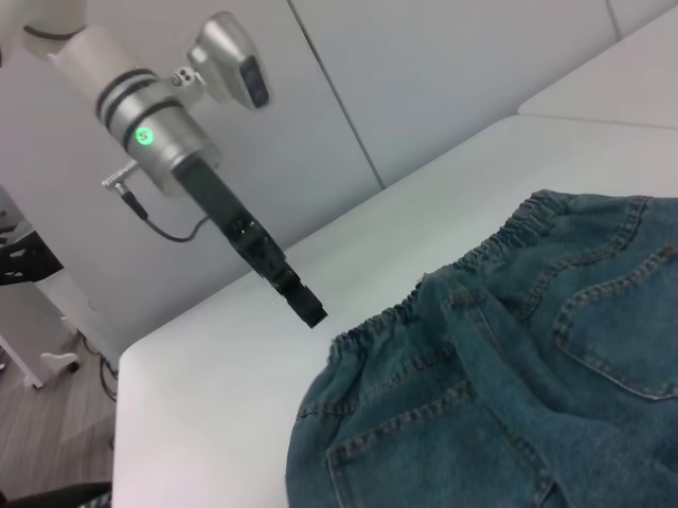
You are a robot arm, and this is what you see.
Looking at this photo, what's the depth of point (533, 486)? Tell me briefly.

The distance between the lens and point (533, 486) is 12.6 inches.

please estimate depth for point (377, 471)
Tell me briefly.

From the viewpoint of this photo, point (377, 471) is 15.2 inches away.

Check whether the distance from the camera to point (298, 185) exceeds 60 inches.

No

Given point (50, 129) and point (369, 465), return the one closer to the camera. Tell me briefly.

Depth-wise, of point (50, 129) and point (369, 465), the nearer is point (369, 465).

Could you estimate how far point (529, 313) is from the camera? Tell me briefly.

Point (529, 313) sits 16.4 inches from the camera.

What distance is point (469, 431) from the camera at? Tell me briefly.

The distance from the camera to point (469, 431) is 14.7 inches.

